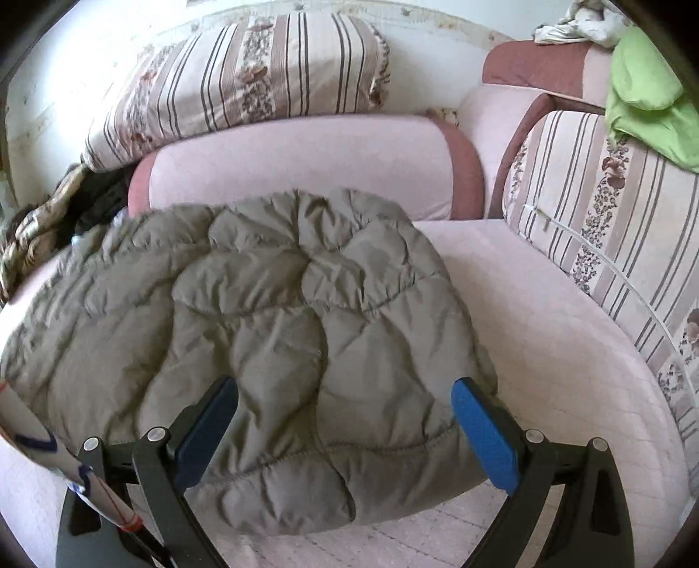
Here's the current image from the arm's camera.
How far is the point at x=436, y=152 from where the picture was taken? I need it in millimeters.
It's roughly 481 mm from the lens.
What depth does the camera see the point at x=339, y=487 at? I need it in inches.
4 in or so.
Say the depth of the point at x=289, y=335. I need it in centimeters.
Roughly 16 cm.
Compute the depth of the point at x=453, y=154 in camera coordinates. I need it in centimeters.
About 49 cm from the camera.
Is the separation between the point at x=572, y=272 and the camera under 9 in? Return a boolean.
false
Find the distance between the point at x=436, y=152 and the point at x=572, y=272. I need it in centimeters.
It comes to 36 cm.
